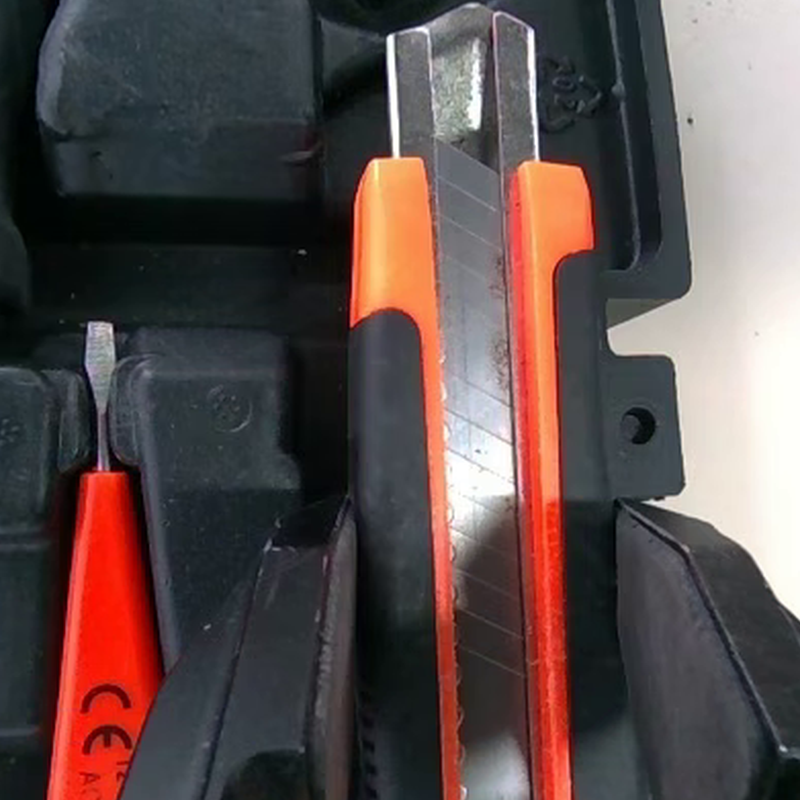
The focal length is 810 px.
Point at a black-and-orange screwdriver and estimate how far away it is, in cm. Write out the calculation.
Position in the image: (113, 653)
Opposite edges: (64, 645), (157, 653)
Apparent size = √((157 − 64)² + (653 − 645)²) = 93 px
Real size ≈ 1.1 cm
Depth = focal length × real size / apparent size = 810 × 1.1 / 93 = 9.6 cm
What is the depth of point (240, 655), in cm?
7.3
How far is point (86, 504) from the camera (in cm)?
9.7
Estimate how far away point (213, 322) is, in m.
0.11
